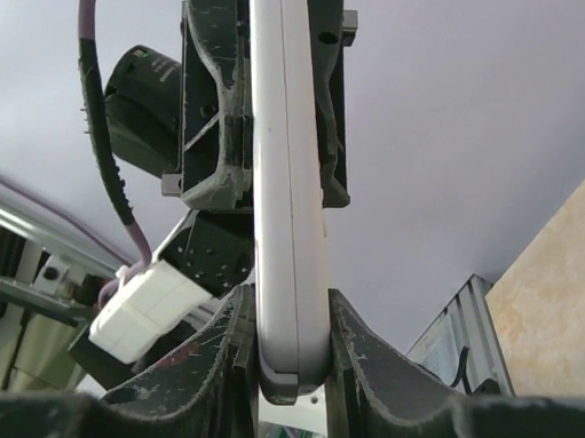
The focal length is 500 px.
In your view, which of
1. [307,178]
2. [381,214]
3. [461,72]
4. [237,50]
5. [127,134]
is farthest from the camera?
[381,214]

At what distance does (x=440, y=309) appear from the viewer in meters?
0.763

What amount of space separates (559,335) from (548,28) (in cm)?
35.4

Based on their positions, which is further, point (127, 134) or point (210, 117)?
point (127, 134)

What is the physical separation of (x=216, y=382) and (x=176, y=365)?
1.1 centimetres

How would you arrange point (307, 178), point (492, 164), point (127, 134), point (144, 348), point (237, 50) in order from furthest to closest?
1. point (492, 164)
2. point (144, 348)
3. point (127, 134)
4. point (237, 50)
5. point (307, 178)

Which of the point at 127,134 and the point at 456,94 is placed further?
the point at 456,94

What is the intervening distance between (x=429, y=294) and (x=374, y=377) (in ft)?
2.322

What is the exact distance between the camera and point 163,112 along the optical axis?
28.5 centimetres

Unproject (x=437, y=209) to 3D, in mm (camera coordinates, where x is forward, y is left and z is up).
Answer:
(693, -205, 13)

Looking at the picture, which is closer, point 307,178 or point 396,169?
point 307,178

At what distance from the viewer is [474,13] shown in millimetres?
580

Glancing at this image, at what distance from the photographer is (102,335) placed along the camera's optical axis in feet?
1.507

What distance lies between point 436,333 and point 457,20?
17.37 inches

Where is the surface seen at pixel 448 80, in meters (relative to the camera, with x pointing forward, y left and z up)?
(0.618, -0.196, 0.174)

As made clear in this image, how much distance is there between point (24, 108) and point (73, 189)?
5.37 inches

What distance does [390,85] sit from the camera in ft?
2.077

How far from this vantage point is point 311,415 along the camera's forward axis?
0.459 m

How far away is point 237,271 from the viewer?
339 millimetres

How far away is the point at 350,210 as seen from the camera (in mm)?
717

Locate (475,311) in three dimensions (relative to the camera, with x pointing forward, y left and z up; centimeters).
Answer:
(66.7, -25.1, -12.7)

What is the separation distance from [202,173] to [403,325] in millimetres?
656

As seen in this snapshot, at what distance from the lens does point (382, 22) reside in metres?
0.602
